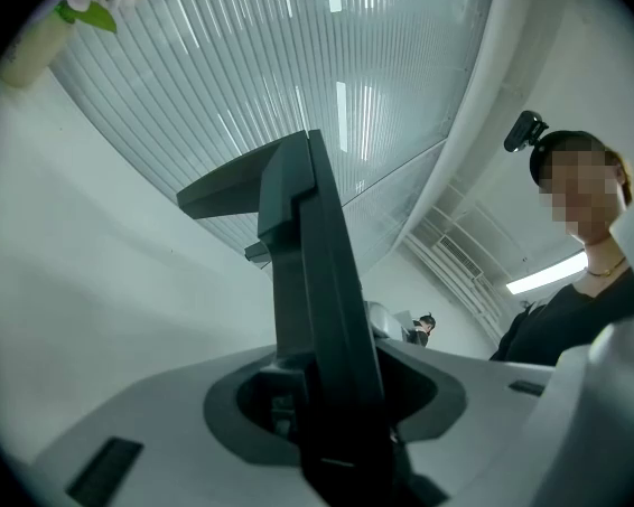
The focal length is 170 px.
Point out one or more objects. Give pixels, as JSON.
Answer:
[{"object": "telephone", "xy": [308, 304]}]

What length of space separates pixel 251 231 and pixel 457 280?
2951 millimetres

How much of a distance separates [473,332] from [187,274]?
12.600 feet

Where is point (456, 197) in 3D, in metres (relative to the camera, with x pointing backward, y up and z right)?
(-1.976, 0.853, 2.040)

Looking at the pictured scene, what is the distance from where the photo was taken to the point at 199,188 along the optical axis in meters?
0.15

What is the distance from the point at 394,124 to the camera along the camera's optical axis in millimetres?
588

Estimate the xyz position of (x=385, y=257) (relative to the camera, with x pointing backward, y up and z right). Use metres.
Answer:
(-2.867, -0.077, 1.226)

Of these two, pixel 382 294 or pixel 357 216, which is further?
pixel 382 294

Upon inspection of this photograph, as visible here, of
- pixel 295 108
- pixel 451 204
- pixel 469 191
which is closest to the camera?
pixel 295 108

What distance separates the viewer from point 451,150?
1117 millimetres

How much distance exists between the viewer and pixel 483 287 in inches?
79.68

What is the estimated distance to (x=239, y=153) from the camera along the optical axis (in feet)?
1.22

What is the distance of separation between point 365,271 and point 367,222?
157.6 centimetres

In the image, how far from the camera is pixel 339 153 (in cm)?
56.5

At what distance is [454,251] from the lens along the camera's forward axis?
6.899ft

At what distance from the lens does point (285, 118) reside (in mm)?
363

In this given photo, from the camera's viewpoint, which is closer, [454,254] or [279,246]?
[279,246]

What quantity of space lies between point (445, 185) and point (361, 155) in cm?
222.2
